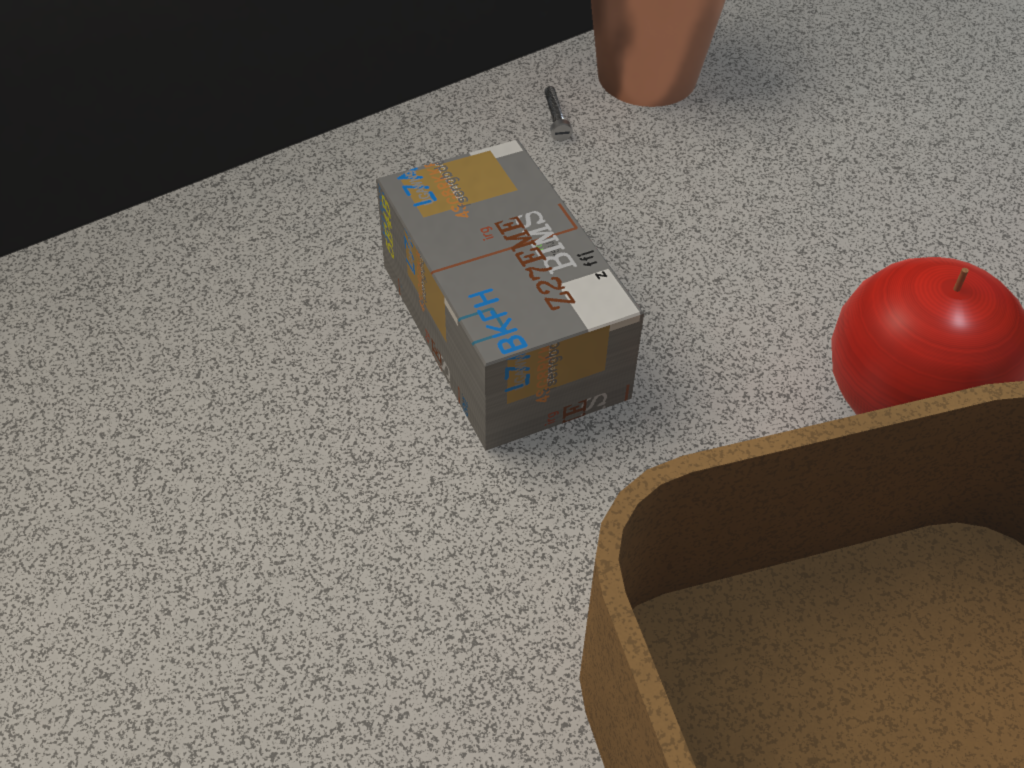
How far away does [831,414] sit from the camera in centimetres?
49.0

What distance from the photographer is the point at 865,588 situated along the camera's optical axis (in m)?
0.433

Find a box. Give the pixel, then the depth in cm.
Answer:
(508, 292), 45.7 cm

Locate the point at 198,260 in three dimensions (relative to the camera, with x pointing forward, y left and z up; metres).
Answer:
(0.543, 0.147, 0.058)

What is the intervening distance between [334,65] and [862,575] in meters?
0.481

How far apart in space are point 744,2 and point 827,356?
28.0cm

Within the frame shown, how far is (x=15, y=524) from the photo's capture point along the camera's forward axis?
1.472 feet

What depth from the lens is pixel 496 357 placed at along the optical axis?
0.435 meters

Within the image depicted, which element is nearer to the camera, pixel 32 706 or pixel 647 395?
pixel 32 706

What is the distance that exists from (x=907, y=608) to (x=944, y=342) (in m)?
0.099

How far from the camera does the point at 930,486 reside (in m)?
0.426

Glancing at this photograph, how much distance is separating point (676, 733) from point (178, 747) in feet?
0.584

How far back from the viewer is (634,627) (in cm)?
33.5

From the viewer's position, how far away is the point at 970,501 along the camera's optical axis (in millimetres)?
441

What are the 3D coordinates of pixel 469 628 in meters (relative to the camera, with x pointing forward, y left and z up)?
(0.423, 0.015, -0.089)

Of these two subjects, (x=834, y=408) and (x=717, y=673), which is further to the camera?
(x=834, y=408)

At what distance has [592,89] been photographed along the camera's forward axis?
633 mm

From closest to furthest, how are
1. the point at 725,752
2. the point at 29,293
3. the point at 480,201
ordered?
the point at 725,752 < the point at 480,201 < the point at 29,293
